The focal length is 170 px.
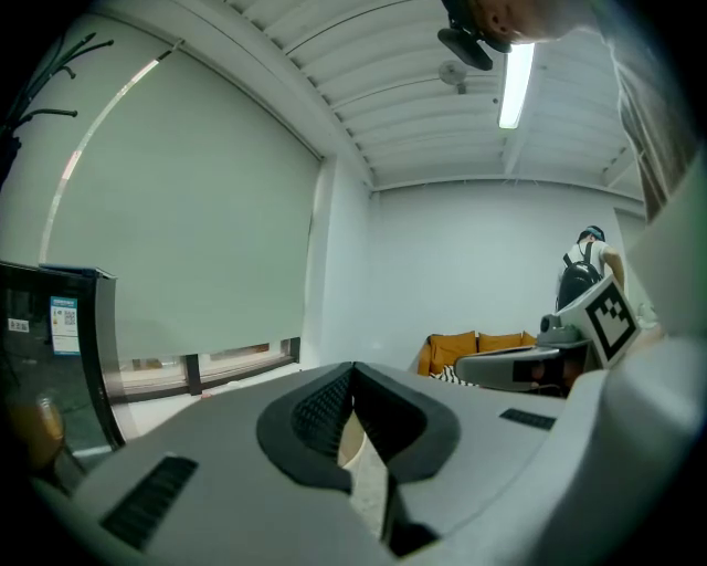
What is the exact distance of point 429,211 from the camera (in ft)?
6.936

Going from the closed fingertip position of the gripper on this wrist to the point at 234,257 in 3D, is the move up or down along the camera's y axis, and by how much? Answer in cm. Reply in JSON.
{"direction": "up", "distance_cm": 21.1}

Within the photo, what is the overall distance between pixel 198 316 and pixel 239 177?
91.8 centimetres

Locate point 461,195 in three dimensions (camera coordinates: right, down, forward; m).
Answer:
(1.500, -1.209, 1.939)

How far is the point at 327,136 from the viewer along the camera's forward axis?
1.409 meters

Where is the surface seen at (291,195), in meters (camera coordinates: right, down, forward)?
(-0.544, -0.762, 1.321)

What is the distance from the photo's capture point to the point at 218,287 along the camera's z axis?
830 millimetres

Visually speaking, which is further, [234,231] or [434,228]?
[434,228]

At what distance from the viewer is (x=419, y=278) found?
208.9cm

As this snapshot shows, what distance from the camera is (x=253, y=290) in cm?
104.6

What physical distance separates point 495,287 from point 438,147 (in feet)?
6.159

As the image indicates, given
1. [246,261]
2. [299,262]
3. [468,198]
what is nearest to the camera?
[246,261]

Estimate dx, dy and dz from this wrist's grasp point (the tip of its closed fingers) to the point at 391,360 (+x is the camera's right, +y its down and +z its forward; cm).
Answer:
(50.8, 101.3, 199.2)

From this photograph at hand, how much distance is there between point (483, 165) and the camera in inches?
65.29

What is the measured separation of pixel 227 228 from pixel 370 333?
6.613ft

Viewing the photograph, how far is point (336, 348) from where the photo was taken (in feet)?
5.284

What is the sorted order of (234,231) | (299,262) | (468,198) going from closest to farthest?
(234,231) → (299,262) → (468,198)

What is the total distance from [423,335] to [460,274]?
894 mm

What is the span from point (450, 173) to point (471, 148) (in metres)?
0.433

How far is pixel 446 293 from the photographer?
1.927m

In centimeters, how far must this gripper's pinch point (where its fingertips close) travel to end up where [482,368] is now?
12.7

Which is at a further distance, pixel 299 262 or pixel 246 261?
pixel 299 262

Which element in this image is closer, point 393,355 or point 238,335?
point 238,335

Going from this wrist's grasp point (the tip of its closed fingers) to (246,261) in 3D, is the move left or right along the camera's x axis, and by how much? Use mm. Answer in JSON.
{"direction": "left", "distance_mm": 717}

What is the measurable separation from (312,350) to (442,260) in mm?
1851

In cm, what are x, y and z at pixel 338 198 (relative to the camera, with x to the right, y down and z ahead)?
(-15.4, -87.5, 164.0)

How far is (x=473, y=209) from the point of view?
1860mm
